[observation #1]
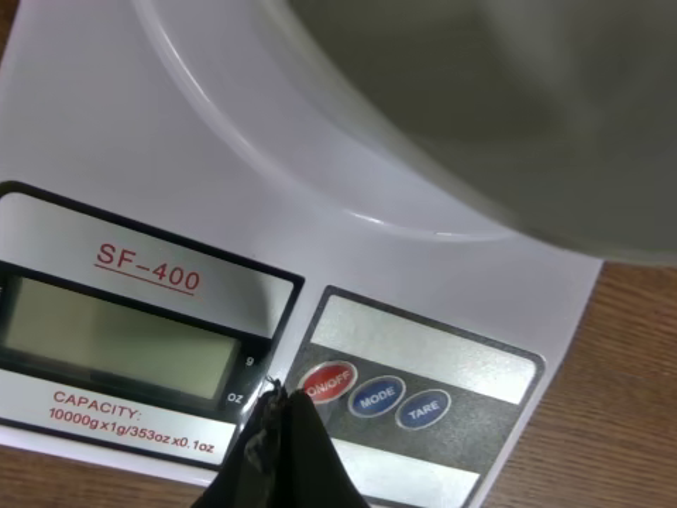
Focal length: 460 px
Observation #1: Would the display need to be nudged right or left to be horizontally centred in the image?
right
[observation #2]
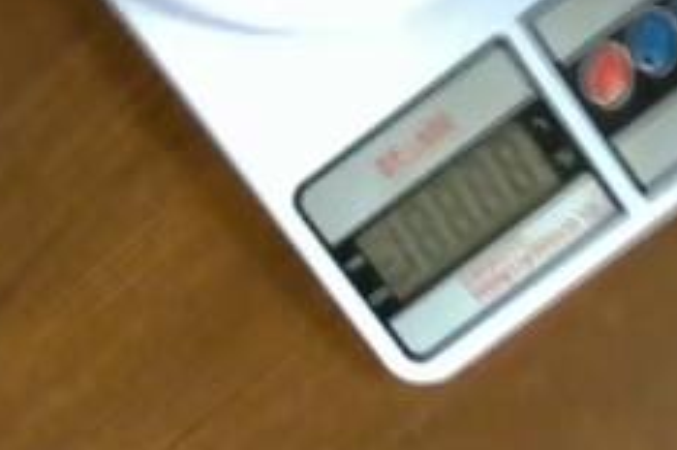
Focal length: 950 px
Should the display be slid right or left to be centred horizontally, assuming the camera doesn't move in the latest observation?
left
